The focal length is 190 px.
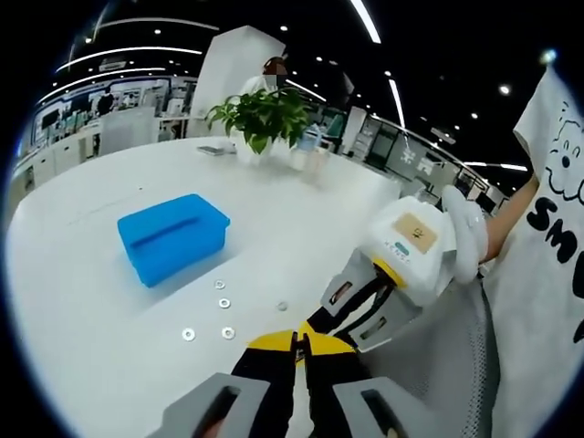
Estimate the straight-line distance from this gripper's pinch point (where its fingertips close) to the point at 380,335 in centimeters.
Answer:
7.1

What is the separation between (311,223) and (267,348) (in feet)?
1.32

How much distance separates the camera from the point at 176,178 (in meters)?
0.46

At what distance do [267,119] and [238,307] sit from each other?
55.1cm

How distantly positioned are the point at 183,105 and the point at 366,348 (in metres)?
3.56

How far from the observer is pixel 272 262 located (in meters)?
0.33

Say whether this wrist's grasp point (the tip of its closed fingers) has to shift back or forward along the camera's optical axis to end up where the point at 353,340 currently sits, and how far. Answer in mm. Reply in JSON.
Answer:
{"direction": "forward", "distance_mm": 32}

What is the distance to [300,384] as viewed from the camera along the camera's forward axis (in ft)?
0.57

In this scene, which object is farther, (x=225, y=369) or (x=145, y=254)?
(x=145, y=254)

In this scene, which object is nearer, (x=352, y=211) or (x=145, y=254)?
(x=145, y=254)

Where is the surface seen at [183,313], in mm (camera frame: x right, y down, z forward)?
(-151, 97, 197)

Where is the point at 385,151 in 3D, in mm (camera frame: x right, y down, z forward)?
(2469, -2558, 4994)

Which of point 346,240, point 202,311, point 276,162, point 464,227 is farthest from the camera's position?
point 276,162

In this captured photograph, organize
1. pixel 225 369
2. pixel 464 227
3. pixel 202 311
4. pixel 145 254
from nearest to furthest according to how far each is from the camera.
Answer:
pixel 464 227
pixel 225 369
pixel 202 311
pixel 145 254

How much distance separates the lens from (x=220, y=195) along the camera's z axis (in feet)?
1.49

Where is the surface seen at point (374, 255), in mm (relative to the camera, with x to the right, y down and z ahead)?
(43, 12, 109)

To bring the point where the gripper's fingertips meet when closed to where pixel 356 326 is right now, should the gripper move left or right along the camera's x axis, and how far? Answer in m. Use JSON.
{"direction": "right", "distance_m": 0.043}

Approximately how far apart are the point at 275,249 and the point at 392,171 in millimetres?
5848

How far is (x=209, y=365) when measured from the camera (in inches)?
6.29

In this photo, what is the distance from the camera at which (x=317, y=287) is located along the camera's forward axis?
307mm

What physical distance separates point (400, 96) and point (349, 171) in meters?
4.24

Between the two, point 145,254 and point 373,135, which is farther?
point 373,135

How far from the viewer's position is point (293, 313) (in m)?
0.26

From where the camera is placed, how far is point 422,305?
106 mm

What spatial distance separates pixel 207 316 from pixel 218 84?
10.132 ft

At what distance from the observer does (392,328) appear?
0.446ft

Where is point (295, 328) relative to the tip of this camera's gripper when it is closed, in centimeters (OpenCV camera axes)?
(-1.4, 6.3, 12.1)
